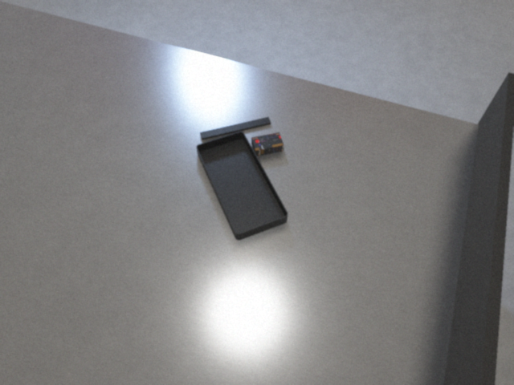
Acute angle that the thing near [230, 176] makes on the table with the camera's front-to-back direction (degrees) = 23
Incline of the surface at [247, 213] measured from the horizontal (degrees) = 0
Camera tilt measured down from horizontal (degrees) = 56
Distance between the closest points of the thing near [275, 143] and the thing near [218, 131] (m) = 0.049
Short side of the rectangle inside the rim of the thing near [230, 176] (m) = 0.123
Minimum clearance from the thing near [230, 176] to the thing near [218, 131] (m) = 0.025
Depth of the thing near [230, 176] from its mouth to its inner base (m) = 0.027
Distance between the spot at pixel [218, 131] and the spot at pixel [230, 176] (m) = 0.143
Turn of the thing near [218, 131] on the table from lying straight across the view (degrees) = 17
